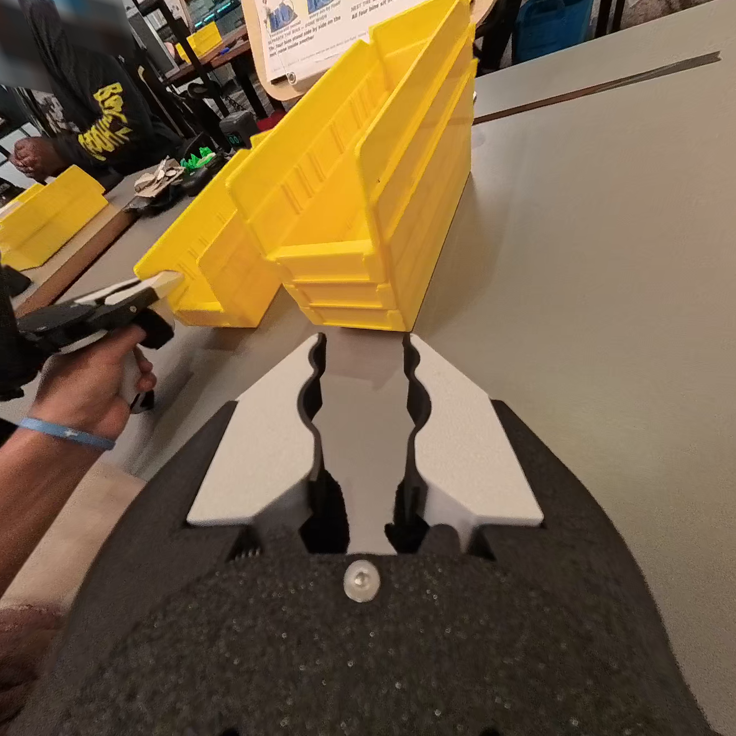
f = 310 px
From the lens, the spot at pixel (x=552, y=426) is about 8 inches away.
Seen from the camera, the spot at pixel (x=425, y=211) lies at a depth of 10 inches.
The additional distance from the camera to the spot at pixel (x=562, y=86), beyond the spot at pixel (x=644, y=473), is 10 inches.
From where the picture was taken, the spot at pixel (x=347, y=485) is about 9 inches away.
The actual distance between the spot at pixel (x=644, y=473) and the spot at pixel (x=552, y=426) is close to 2 inches.
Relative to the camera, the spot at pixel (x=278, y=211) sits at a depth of 10 inches.
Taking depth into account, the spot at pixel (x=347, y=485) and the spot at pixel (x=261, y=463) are 7 inches apart.
